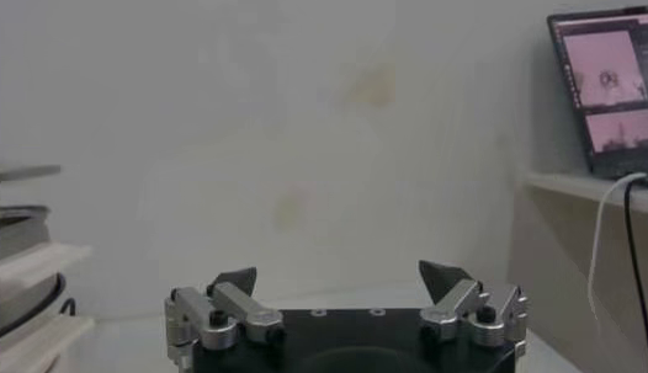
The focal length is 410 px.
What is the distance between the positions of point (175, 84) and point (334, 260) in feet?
1.221

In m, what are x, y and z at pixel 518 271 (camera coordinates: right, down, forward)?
(0.348, 0.152, 0.732)

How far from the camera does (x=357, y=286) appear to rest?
0.683m

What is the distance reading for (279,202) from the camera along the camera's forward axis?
0.649m

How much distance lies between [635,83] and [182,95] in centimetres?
71.7

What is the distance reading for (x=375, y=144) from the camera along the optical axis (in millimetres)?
662

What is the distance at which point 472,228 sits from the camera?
2.319 feet

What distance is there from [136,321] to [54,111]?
0.338m

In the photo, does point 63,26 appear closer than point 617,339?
Yes

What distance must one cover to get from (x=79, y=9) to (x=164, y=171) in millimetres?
260

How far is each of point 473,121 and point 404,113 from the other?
0.122 m

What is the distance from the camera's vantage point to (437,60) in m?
0.660

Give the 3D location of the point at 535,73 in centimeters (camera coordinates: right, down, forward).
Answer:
(36.1, -19.4, 68.9)

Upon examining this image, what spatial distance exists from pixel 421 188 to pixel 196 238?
0.376 m

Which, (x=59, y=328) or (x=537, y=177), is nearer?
(x=59, y=328)

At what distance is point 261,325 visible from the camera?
14.7 cm

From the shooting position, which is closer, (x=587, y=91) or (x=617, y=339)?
(x=587, y=91)

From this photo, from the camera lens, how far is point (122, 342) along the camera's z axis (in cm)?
56.1

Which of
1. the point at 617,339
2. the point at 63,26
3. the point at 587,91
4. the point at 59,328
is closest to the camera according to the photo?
the point at 59,328

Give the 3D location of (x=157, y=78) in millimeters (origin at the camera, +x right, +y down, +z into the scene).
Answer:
(-249, -162, 598)

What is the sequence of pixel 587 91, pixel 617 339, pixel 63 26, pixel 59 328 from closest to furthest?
1. pixel 59 328
2. pixel 63 26
3. pixel 587 91
4. pixel 617 339

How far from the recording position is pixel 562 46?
0.660 metres

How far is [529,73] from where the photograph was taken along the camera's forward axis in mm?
687
